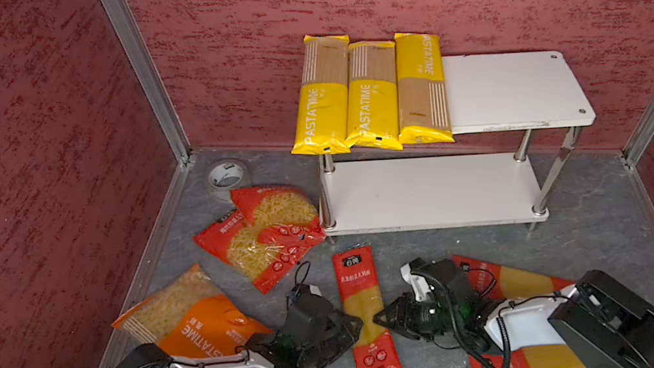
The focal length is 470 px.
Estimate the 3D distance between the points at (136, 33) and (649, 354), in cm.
107.5
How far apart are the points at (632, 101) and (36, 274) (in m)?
1.28
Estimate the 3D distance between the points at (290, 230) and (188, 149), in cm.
48.6
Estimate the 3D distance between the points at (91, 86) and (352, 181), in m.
0.55
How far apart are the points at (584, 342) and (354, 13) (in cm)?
75.0
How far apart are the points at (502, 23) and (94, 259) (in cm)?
93.9
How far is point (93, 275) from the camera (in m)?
0.90
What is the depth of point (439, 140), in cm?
74.6
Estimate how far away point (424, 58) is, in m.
0.88
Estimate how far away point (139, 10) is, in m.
0.97
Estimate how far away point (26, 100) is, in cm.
72.7
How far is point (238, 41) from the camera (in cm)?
101.7
